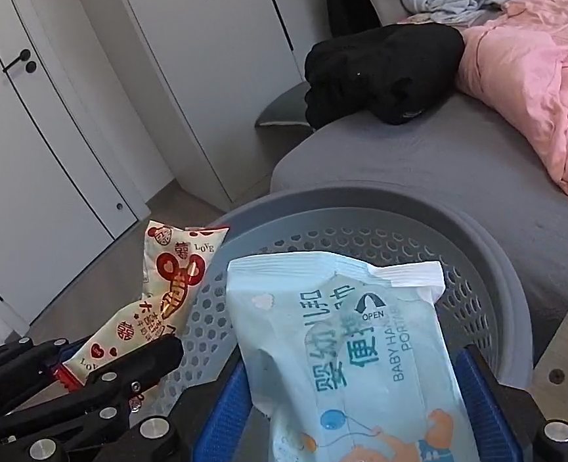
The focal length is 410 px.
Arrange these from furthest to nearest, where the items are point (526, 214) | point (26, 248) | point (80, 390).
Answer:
point (26, 248) > point (526, 214) > point (80, 390)

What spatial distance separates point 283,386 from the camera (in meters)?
0.10

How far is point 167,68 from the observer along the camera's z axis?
1237mm

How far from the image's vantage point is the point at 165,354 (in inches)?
7.07

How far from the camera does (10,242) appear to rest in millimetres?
1546

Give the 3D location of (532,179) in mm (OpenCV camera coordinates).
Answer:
(308, -69, 436)

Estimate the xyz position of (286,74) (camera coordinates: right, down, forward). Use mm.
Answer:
(-6, -611, 1505)

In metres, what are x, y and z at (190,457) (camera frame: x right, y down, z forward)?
(-0.021, 0.046, 0.072)

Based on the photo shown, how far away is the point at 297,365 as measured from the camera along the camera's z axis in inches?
3.99

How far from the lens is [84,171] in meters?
1.68

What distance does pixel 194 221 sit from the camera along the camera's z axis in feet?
5.56

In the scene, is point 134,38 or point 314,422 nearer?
point 314,422

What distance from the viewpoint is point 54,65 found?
1437mm

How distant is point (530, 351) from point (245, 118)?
4.685 ft

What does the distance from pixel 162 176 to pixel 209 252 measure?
1837 mm

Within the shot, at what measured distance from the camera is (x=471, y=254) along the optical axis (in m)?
0.21

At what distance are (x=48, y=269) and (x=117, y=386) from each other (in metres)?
1.89

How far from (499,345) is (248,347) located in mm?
124

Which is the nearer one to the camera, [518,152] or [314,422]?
[314,422]

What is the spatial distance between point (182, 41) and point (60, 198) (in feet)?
3.02

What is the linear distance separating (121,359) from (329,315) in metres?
0.11

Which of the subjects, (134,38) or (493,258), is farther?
(134,38)

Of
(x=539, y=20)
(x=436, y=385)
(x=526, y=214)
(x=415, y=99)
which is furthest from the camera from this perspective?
(x=539, y=20)
